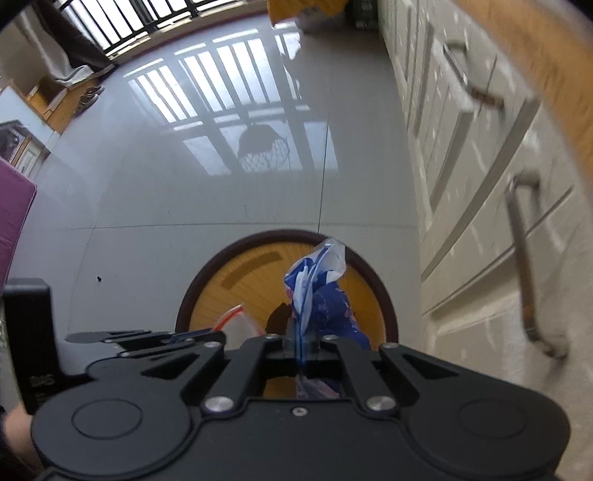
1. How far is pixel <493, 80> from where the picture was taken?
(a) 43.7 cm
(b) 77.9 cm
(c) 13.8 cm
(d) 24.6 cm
(c)
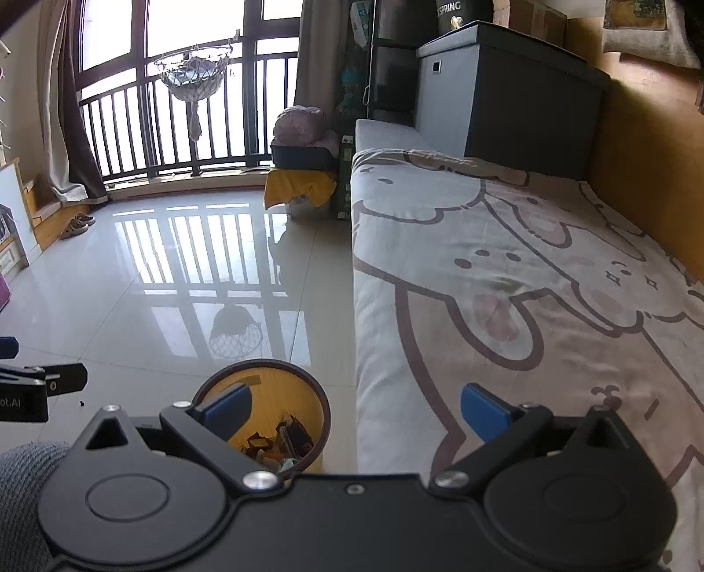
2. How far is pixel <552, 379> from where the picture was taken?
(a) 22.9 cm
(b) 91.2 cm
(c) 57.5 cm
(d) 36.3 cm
(a)
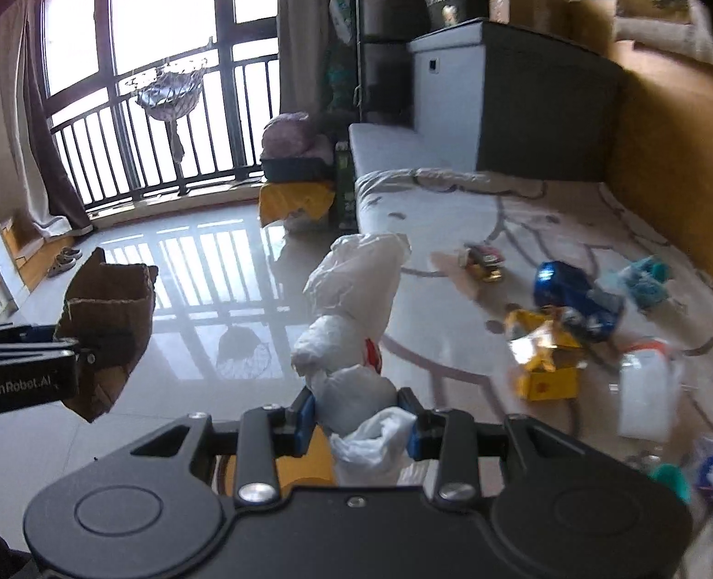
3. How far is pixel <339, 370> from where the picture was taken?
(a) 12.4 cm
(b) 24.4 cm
(a)
